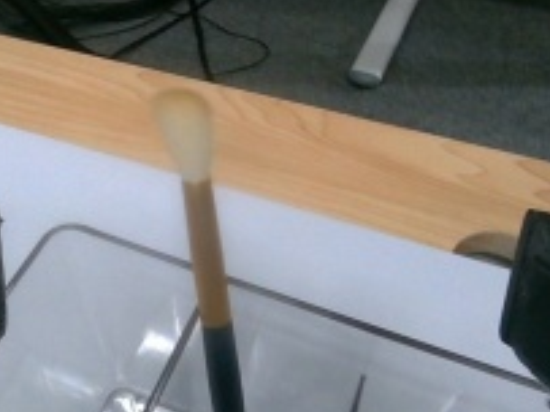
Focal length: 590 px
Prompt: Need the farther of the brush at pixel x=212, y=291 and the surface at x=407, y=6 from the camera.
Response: The surface at x=407, y=6

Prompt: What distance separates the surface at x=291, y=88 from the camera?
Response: 133.5 cm

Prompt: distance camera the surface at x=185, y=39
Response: 144.5 cm

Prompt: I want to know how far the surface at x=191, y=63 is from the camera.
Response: 138.6 cm

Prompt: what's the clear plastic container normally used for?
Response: It's normally used for holding or organizing small items.

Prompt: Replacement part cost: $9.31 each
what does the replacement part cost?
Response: The replacement part costs $9.31 each.

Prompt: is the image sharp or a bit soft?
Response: It's a bit soft and grainy, with the fine detail blurred.

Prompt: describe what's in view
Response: A soft-tipped brush with a gold ferrule and dark handle stands over a clear plastic container on a white surface, with a wood-look table edge and grey carpet behind.

